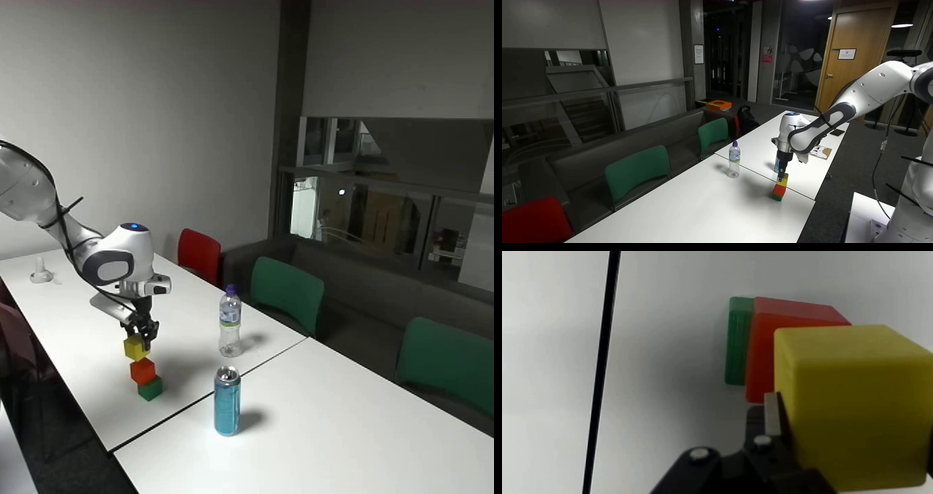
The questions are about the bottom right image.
Query: Is the distance from the camera to the red block at (764, 353) greater than the distance to pixel (690, 410)? Reply YES or NO.
Result: NO.
Query: From the camera, how far is the green block at (738, 341)?
Result: About 0.252 m.
Query: Which is the closer of the two, pixel (740, 358) or the yellow block at (866, 403)?
Result: The yellow block at (866, 403).
Query: What margin of depth does pixel (508, 423) have over pixel (816, 338)?
Result: About 0.185 m.
Query: what is distance of pixel (779, 325) to the camera
Result: About 0.208 m.
Query: Range to pixel (616, 442)?
Result: About 0.343 m.
Query: Along the viewing direction, how far away is pixel (582, 443)?
Result: About 0.345 m.
